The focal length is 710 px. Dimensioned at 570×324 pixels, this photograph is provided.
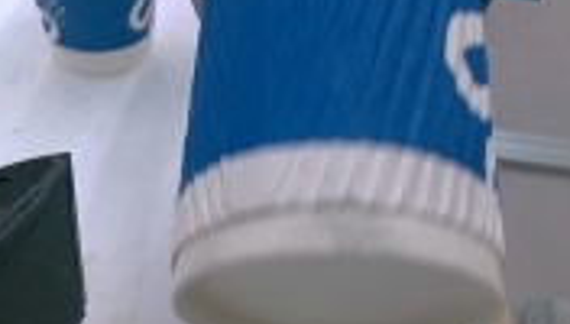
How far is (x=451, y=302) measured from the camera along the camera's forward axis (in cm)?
10.6

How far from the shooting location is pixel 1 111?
366mm

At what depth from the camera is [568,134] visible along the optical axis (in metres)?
1.385

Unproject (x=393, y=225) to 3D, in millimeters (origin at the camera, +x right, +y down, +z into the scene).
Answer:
(15, 9, 97)

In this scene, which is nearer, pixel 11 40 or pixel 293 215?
pixel 293 215

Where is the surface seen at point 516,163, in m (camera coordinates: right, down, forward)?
(0.437, 0.004, 1.328)

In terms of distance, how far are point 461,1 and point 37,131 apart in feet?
0.927

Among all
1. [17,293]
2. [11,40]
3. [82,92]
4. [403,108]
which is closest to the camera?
[17,293]

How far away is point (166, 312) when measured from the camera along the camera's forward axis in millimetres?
277

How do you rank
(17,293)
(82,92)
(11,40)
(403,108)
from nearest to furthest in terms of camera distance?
1. (17,293)
2. (403,108)
3. (82,92)
4. (11,40)

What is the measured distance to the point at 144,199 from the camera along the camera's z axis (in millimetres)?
324

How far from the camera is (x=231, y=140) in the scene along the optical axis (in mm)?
108

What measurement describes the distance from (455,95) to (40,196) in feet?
0.207

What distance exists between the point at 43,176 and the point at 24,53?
34.0 cm

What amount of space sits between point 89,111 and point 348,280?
0.967 ft

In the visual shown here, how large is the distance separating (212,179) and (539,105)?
146.1 centimetres

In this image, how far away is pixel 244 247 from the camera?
10.0 cm

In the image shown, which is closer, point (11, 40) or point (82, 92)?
point (82, 92)

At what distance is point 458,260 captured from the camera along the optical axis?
0.100 metres

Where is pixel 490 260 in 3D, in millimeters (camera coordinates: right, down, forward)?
(31, 15, 105)

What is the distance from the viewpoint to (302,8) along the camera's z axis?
0.374 feet

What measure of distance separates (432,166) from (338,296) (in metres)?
0.024
